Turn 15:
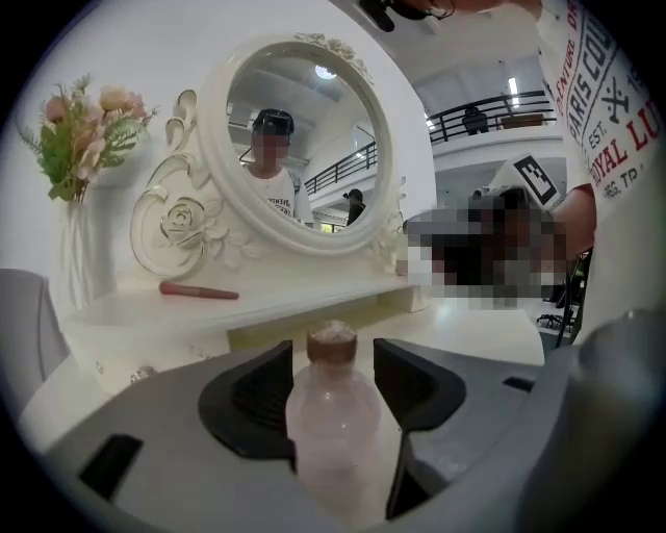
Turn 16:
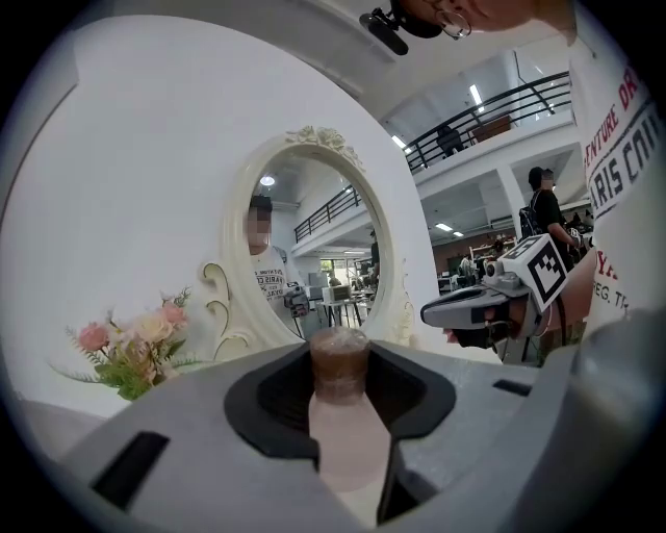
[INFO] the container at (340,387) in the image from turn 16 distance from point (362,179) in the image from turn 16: 60cm
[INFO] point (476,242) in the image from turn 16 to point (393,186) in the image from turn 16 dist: 713cm
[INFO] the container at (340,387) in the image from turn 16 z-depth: 9cm
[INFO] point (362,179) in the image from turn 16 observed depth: 53cm
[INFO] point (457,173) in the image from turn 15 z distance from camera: 217cm
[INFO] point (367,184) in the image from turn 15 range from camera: 341cm
